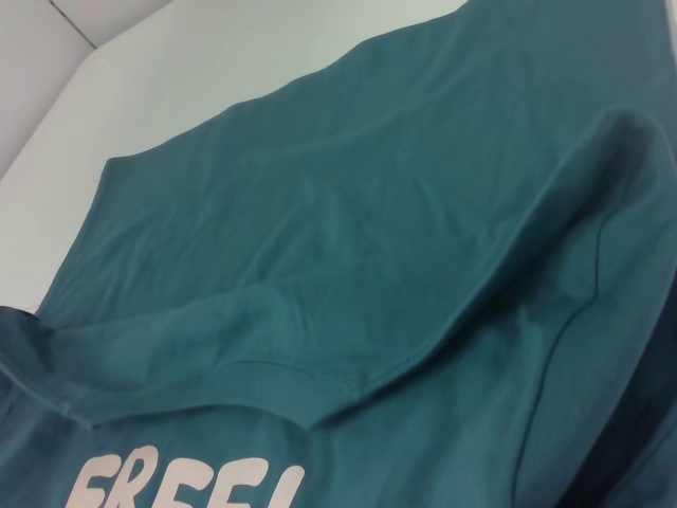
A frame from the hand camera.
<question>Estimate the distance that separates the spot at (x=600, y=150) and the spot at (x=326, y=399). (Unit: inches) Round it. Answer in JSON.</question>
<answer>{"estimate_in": 7}</answer>
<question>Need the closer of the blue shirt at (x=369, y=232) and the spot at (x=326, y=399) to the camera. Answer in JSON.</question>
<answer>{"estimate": "spot at (x=326, y=399)"}</answer>
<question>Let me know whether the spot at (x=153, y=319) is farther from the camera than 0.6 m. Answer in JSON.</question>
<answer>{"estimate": false}</answer>
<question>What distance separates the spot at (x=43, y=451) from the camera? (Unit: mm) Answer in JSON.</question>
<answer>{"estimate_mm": 420}</answer>
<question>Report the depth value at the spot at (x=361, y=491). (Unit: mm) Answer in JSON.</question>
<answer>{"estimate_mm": 269}</answer>
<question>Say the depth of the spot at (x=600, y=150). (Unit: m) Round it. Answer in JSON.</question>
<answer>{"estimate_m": 0.30}</answer>
